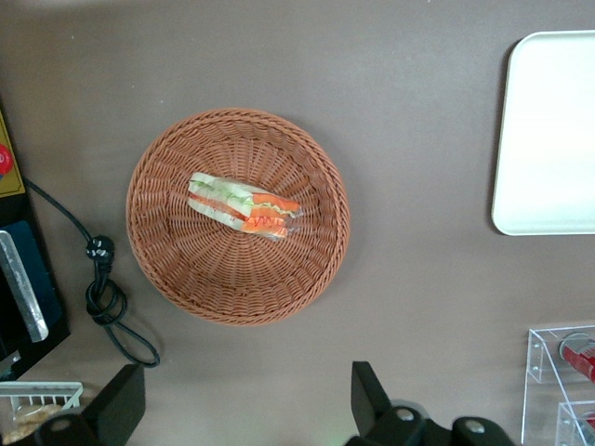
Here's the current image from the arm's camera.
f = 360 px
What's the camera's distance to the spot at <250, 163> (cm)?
About 49.1 cm from the camera.
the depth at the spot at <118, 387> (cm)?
Close to 11.9 cm.
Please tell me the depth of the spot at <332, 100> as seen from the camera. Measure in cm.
That's 48.4 cm.
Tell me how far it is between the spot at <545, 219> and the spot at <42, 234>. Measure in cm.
roughly 74.1 cm
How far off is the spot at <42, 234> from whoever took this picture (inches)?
The spot at <42, 234> sits about 21.1 in away.
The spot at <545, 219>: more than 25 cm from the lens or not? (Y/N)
Y
